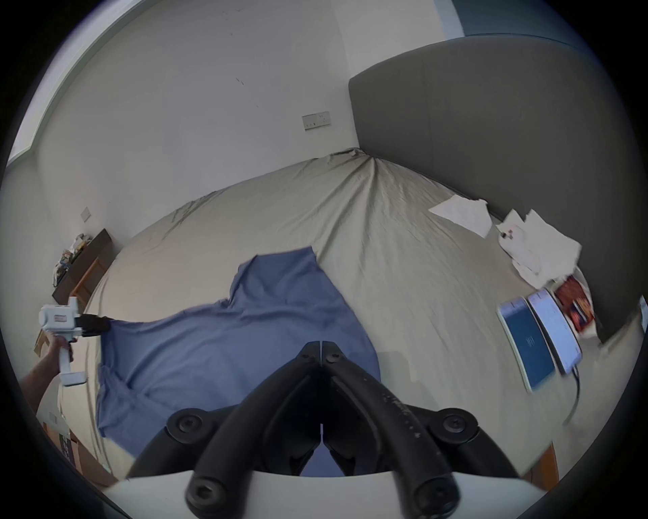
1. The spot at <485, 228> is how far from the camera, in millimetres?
Approx. 354 millimetres.
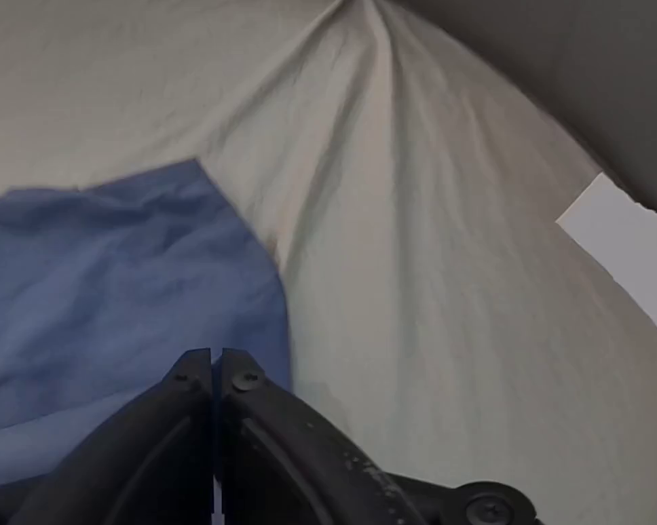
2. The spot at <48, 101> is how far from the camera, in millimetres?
Approx. 282 millimetres.
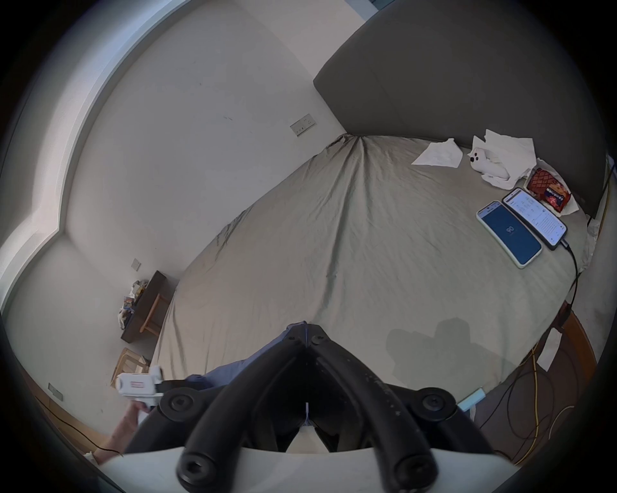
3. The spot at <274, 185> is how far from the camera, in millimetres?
Approx. 1376 millimetres.
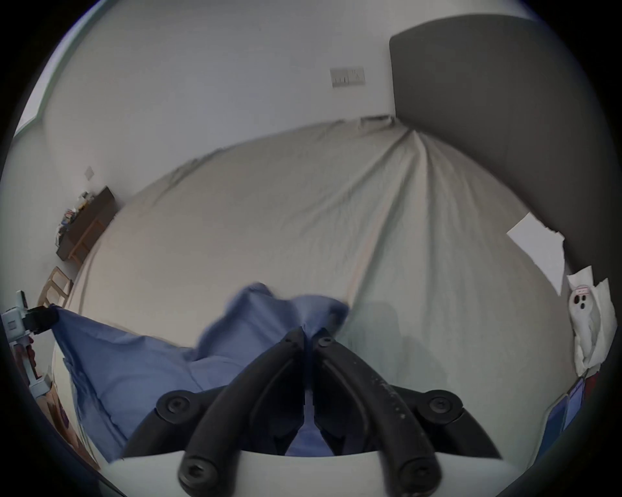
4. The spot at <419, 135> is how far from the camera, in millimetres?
Approx. 545 millimetres.
